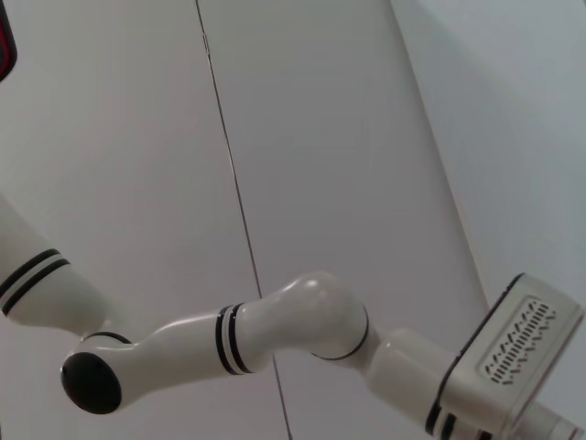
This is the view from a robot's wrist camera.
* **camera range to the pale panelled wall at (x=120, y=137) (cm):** 90.8
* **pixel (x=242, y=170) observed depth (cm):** 92.9
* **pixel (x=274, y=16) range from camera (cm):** 98.9
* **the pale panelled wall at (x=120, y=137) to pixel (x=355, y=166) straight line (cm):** 39.5
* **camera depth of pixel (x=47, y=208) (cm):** 86.5
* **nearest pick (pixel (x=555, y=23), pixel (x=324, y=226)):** pixel (x=555, y=23)
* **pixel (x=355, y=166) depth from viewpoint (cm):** 96.1
